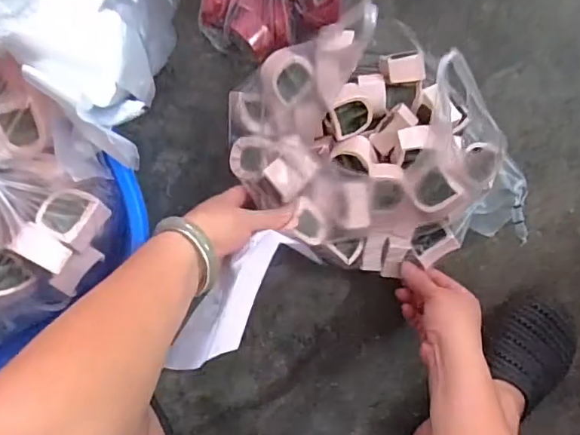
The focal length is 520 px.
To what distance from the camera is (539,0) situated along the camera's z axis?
0.554 m

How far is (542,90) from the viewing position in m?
0.566

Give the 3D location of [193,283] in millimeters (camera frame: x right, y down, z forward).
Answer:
(-78, 54, 427)

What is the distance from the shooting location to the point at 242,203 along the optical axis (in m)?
0.540

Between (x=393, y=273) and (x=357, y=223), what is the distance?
8.3cm

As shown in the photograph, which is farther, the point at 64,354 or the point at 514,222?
the point at 514,222

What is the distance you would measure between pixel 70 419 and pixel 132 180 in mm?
233

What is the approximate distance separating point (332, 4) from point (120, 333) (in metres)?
0.386

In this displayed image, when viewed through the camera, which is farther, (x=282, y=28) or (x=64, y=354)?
(x=282, y=28)

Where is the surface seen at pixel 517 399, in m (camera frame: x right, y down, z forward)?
(0.245, 0.196, 0.541)

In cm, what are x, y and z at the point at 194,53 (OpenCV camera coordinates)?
(-10.5, -18.2, 59.3)

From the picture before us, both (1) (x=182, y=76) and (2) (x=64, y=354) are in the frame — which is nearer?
(2) (x=64, y=354)

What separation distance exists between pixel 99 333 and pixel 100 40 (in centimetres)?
24.6

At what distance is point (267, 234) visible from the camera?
49.5cm

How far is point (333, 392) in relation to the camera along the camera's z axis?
631mm

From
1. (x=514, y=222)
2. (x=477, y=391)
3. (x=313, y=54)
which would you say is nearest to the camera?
(x=477, y=391)

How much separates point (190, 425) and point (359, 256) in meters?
0.315

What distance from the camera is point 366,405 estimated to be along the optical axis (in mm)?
627

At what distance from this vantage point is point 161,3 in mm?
542

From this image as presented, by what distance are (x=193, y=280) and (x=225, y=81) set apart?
267 mm

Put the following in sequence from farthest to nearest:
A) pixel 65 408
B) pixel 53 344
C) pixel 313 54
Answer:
pixel 313 54 > pixel 53 344 > pixel 65 408

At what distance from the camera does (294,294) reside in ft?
2.049

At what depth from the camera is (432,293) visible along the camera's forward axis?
51.4cm
